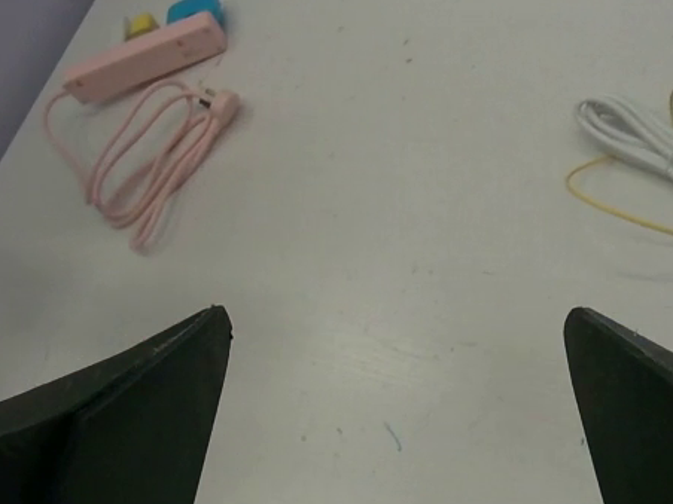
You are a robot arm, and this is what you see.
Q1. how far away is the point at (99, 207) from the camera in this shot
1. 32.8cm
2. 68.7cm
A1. 2

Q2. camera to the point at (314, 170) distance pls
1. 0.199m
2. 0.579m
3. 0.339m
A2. 2

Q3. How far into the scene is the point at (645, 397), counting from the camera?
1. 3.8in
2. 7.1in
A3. 1

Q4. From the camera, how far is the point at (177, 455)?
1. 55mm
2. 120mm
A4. 2

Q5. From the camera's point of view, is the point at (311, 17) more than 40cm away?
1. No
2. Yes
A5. 2

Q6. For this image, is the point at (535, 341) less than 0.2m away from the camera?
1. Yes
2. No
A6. 2

